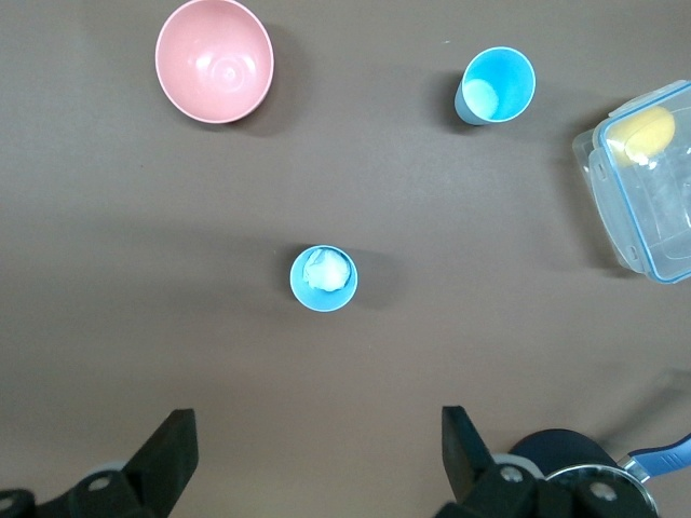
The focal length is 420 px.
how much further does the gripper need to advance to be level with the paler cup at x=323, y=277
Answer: 0.37m
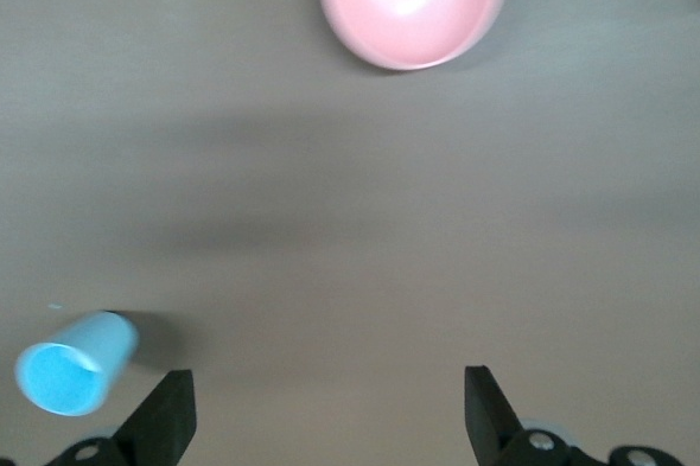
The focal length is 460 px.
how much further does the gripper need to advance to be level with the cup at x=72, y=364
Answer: 0.27m
